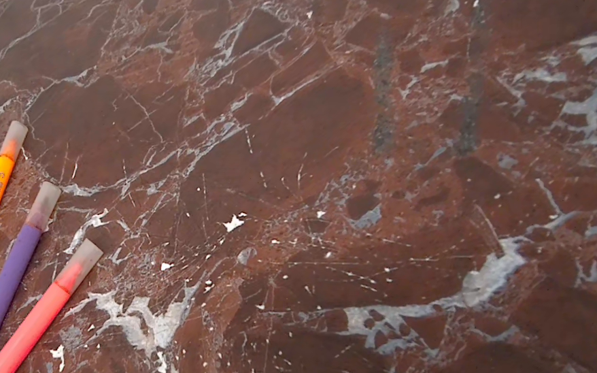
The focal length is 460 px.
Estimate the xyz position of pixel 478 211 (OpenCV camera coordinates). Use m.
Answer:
(0.084, 0.014, 0.268)

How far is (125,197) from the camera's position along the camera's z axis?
1.031 ft

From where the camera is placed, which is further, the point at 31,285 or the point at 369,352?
the point at 31,285

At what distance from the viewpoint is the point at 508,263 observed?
0.252 m

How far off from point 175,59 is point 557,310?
0.957ft

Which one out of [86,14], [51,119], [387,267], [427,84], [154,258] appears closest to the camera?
[387,267]

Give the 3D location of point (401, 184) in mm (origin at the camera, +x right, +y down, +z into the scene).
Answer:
(51, 1, 283)

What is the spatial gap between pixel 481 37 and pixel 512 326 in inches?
6.48

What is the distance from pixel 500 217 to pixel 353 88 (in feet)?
0.371

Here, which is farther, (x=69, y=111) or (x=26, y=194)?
(x=69, y=111)

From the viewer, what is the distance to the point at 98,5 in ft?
1.457

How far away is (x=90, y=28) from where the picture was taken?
1.403 feet

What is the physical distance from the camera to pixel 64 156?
34.8 cm

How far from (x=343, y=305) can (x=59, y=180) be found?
0.235 m

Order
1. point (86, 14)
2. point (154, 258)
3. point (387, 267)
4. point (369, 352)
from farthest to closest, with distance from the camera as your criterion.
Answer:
point (86, 14) > point (154, 258) > point (387, 267) > point (369, 352)

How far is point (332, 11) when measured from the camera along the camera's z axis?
1.196 ft

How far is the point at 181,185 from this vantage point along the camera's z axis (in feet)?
1.015

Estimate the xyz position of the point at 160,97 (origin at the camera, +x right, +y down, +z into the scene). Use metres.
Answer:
(-0.110, -0.066, 0.358)

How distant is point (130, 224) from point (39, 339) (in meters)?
0.095

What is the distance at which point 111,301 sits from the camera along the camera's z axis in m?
0.272

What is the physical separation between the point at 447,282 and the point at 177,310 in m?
0.142

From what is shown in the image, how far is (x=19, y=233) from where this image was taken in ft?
1.037
